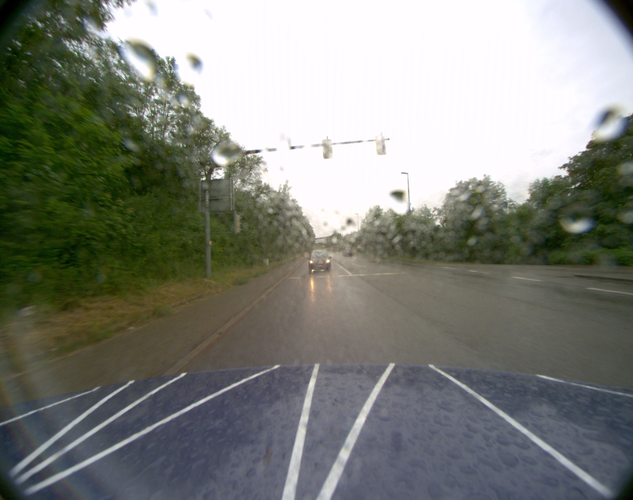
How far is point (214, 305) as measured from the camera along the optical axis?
7.15 meters

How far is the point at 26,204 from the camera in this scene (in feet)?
12.4

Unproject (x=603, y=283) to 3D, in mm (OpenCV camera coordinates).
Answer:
(11155, 1192, 8671)

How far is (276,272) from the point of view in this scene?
16.8m

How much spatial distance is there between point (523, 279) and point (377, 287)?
7.20 meters

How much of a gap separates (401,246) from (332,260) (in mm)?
9911

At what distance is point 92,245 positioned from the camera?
5.46 metres

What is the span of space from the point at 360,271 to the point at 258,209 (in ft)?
37.6

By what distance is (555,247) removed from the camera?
25245 millimetres

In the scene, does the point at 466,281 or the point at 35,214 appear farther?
the point at 466,281

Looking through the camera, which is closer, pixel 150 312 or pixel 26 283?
pixel 26 283

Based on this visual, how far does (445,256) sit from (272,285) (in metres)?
22.3

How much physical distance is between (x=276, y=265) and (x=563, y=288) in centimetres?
1995

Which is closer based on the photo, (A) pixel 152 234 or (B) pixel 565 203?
(A) pixel 152 234

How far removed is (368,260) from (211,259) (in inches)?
817

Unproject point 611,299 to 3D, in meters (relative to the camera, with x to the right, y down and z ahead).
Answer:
(8.59, 1.38, 6.49)

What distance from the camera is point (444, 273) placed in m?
13.3

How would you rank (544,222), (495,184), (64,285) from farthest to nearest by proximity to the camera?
(495,184), (544,222), (64,285)

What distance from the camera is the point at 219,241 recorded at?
1273 centimetres

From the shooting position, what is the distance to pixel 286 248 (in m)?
32.9

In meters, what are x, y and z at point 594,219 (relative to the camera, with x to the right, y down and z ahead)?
(28.07, -3.36, 22.52)

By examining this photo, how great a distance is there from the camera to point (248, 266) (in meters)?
16.5

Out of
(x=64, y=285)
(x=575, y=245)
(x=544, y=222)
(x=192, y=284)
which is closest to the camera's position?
(x=64, y=285)
